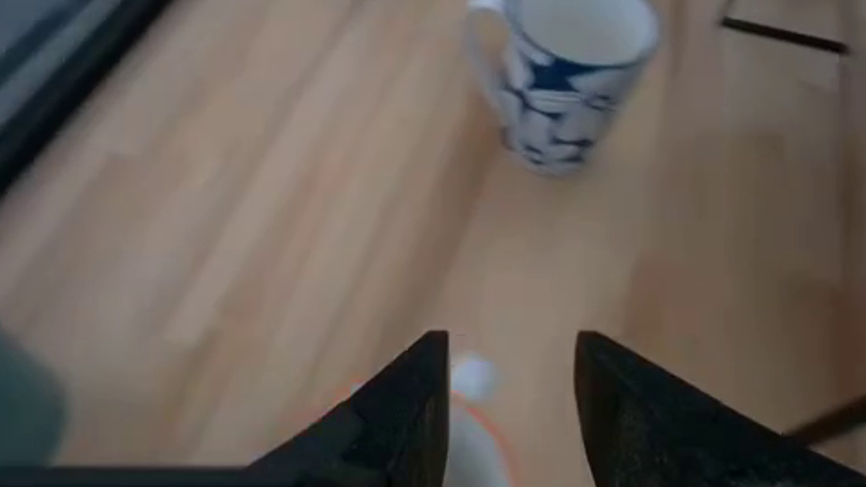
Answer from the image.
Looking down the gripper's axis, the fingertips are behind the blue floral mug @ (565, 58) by 227 mm.
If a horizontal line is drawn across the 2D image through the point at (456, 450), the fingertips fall above it.
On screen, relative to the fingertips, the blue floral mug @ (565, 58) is higher.
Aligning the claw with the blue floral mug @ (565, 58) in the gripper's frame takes 39 mm right and 53 mm up.
